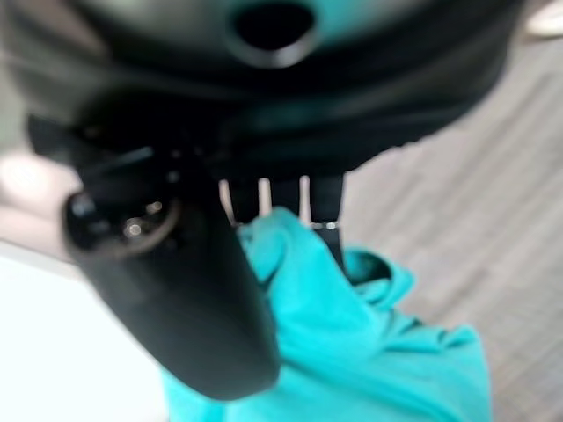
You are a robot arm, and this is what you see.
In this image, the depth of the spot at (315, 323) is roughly 10.0 centimetres.
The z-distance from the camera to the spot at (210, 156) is 8.3 centimetres.
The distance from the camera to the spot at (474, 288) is 60.6 centimetres.
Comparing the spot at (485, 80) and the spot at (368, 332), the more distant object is the spot at (368, 332).
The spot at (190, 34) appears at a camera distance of 4.5 centimetres.
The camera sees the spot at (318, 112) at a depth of 6.9 centimetres.
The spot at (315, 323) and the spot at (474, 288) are 66.2 centimetres apart.
